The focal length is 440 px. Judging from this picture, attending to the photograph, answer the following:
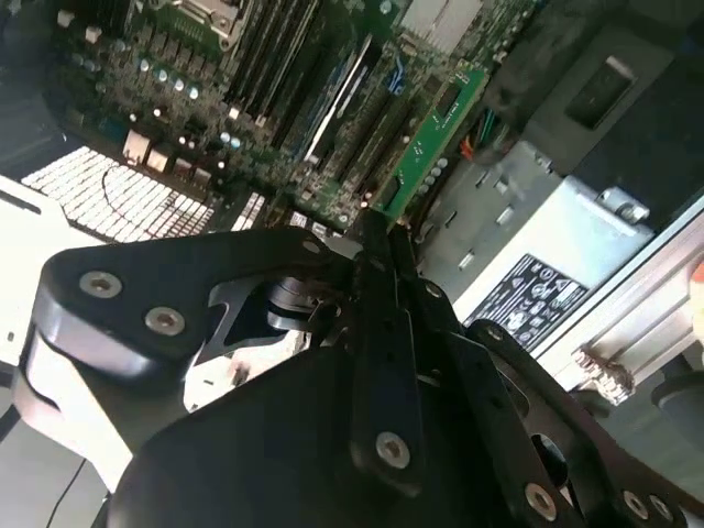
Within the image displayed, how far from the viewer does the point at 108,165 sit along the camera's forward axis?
1.111 feet

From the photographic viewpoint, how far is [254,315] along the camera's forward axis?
0.110 metres

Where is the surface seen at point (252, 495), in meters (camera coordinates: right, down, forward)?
(-0.013, 0.031, 0.058)

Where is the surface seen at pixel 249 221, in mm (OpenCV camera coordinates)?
(-79, -31, 343)

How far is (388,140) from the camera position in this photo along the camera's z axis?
363 mm

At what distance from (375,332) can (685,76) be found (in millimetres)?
210

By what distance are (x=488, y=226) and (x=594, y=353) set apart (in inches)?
12.73

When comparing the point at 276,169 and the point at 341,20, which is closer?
the point at 341,20

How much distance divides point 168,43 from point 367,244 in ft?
0.959

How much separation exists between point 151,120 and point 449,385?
1.185 ft

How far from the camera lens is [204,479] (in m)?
0.057

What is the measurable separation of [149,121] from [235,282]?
331mm

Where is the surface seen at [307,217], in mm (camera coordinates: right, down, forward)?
(-40, -40, 404)

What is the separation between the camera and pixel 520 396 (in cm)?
10.7

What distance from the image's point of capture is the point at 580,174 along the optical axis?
8.83 inches

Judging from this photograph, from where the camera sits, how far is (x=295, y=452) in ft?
0.217

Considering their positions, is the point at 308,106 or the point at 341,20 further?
the point at 308,106

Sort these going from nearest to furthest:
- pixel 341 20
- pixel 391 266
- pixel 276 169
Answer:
1. pixel 391 266
2. pixel 341 20
3. pixel 276 169

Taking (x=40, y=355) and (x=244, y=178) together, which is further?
(x=244, y=178)

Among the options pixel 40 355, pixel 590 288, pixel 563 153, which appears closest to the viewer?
pixel 40 355

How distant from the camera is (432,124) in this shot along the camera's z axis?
16.3cm

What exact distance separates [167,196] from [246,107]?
0.315 feet

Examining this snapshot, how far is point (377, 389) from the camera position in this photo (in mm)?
76
